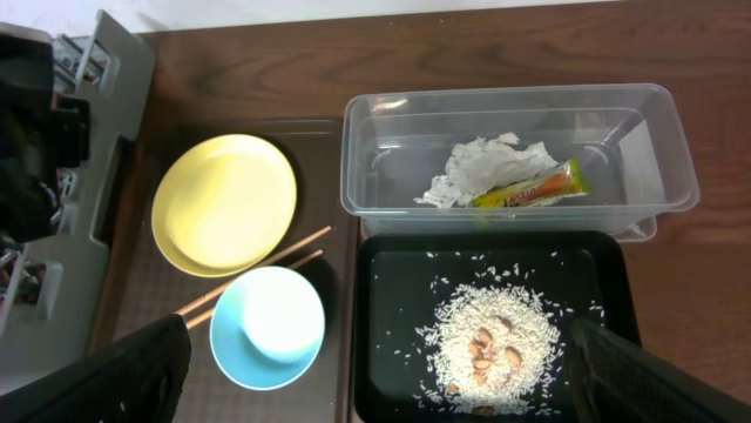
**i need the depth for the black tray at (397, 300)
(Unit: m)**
0.423 m.

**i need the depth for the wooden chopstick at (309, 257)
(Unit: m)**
0.450 m.

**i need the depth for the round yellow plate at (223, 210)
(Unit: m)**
0.484 m.

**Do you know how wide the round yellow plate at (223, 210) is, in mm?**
186 mm.

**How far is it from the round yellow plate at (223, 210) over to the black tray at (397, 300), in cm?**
24.6 cm.

